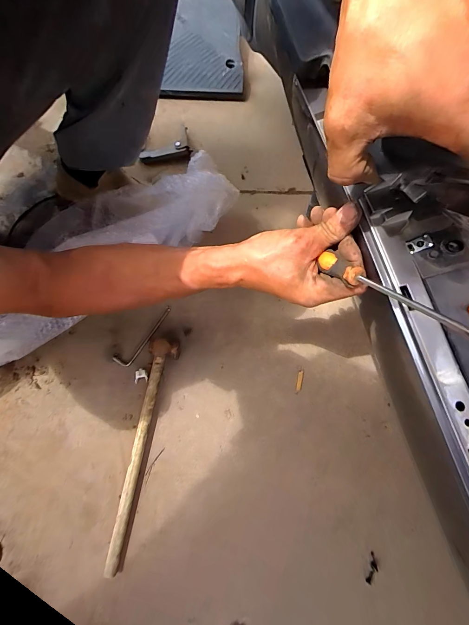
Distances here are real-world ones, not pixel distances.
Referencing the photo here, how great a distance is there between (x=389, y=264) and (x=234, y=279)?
142 millimetres

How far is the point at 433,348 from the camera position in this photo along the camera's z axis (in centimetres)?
22.9

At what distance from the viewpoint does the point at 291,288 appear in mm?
268

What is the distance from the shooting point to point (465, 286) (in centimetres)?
23.3

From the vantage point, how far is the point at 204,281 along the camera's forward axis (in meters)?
0.30

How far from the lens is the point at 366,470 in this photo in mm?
513

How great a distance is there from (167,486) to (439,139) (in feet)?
1.85

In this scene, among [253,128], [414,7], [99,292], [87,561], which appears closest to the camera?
[414,7]

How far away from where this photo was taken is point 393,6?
13.5 cm

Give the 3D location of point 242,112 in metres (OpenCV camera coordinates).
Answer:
(0.021, -0.530, 0.748)

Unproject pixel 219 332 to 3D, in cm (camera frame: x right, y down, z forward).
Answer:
(-3.1, 4.2, 59.0)

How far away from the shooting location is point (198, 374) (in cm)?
55.7

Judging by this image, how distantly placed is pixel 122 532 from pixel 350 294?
515 mm

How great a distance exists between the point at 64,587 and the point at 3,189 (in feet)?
2.67

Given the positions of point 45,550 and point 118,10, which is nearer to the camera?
point 118,10

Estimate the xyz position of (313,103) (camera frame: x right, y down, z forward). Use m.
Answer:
(0.082, -0.217, 0.294)

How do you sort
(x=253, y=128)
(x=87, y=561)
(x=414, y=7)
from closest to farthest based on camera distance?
(x=414, y=7) < (x=87, y=561) < (x=253, y=128)

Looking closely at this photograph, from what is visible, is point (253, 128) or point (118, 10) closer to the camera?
point (118, 10)

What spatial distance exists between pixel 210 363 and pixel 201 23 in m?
0.92

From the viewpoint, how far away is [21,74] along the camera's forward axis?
0.37 m

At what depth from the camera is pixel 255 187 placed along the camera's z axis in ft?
2.22

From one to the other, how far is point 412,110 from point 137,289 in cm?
27.9

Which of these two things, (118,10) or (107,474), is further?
(107,474)
